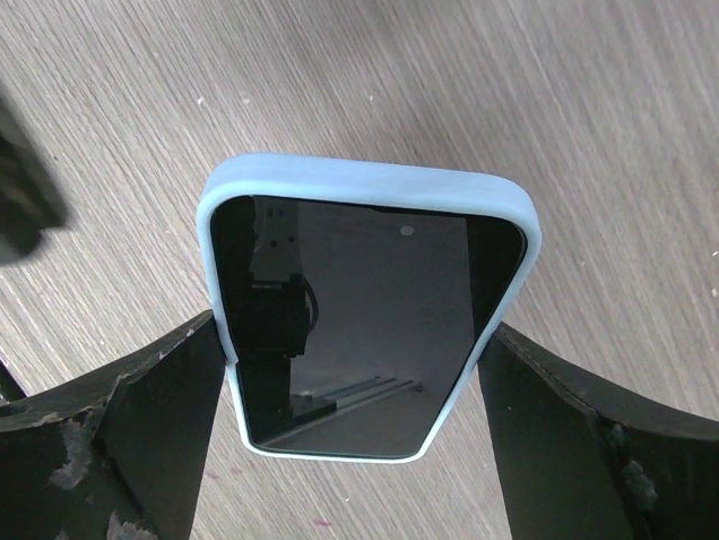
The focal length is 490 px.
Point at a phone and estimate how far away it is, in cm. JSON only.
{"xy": [371, 256], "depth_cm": 10.7}
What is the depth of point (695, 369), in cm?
27.3
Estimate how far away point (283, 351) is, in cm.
13.6
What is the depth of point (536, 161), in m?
0.25
